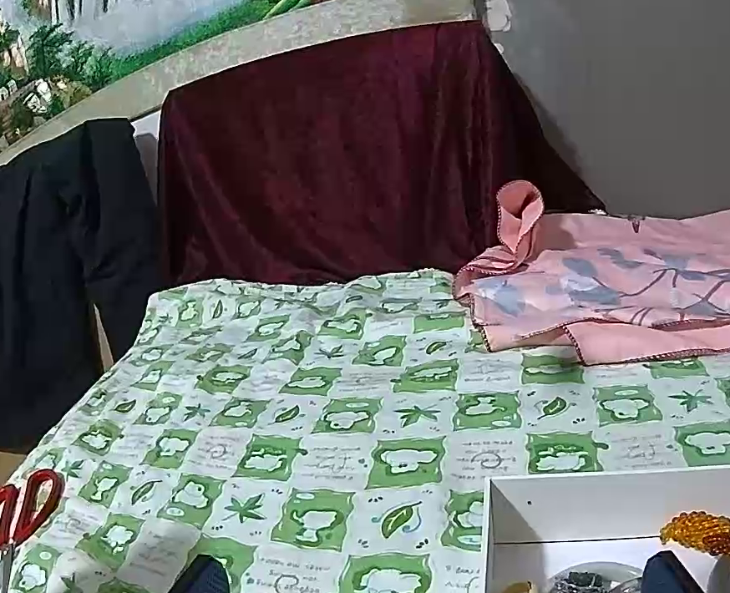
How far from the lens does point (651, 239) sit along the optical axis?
61.3 cm

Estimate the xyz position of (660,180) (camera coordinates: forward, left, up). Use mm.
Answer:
(679, -433, 199)

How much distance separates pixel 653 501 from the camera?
19.1cm

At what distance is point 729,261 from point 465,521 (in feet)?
1.52

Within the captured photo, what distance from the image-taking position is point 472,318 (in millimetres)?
431

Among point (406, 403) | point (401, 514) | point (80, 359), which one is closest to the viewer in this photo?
point (401, 514)

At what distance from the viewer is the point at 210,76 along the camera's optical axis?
58.9 cm

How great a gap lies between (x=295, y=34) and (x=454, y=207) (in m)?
0.39

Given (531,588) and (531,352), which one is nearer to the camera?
(531,588)

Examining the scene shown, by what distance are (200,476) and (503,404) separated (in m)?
0.21

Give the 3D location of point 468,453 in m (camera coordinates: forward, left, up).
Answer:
(0.291, -0.062, -0.093)

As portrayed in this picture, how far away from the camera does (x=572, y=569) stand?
188 millimetres

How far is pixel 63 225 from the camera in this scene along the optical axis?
0.72 metres

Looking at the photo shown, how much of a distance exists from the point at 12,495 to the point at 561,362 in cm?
46.0

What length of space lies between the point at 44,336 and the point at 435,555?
754mm

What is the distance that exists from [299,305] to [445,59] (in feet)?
1.02

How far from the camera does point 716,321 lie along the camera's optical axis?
0.35m

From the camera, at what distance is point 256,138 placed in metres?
0.59

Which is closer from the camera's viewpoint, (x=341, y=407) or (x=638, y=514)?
(x=638, y=514)

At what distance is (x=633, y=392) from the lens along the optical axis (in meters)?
0.31

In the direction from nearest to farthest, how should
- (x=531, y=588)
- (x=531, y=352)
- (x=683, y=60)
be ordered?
1. (x=531, y=588)
2. (x=531, y=352)
3. (x=683, y=60)

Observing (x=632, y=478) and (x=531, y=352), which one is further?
(x=531, y=352)

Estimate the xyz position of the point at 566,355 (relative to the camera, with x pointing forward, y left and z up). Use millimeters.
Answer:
(370, -153, -42)
